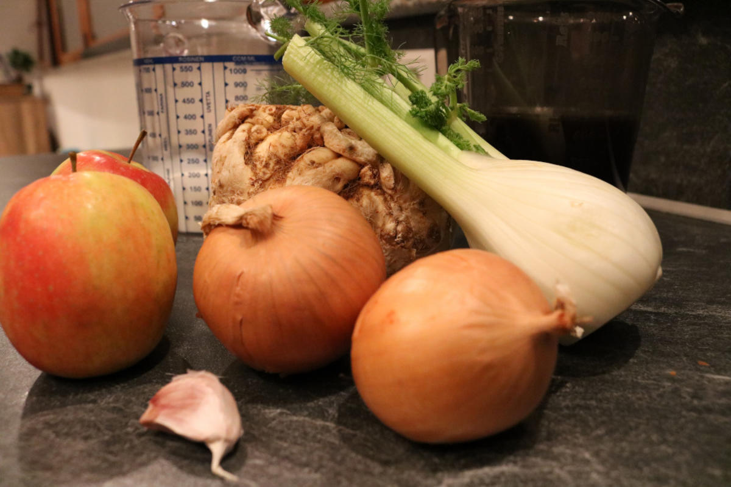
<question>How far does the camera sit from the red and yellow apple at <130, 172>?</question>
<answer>Roughly 38 cm.</answer>
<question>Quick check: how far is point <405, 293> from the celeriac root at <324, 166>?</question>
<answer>Roughly 13 cm.</answer>
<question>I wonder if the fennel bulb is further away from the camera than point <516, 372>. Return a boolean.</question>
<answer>True</answer>
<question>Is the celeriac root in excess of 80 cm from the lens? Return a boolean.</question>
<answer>False</answer>
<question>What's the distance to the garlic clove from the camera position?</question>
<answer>Roughly 25 cm.</answer>
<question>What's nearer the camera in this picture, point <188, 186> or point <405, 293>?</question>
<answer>Point <405, 293>.</answer>
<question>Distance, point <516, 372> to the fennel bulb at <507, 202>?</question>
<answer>Roughly 9 cm.</answer>
